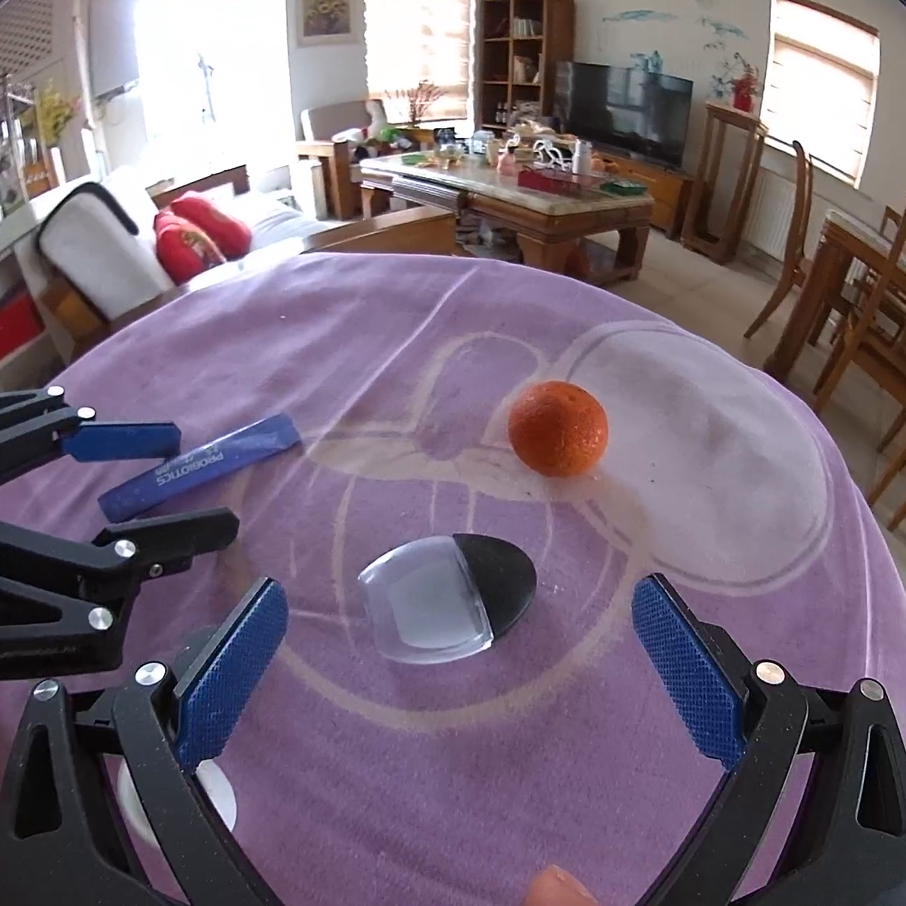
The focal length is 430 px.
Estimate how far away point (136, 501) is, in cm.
14.5
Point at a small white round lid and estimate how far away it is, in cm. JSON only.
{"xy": [216, 787], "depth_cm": 8.6}
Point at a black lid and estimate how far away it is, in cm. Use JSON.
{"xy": [504, 583], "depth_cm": 12.9}
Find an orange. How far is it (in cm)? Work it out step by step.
Position in the image: (557, 438)
Opposite edges: (507, 426), (608, 431)
Apparent size = √((608 − 507)² + (431 − 426)²) = 101 px
Physical size ≈ 3.8 cm
Distance from the camera = focal length × physical size / apparent size = 430 × 3.8 / 101 = 16.2 cm
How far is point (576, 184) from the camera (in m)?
1.454
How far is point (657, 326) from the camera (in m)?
0.227
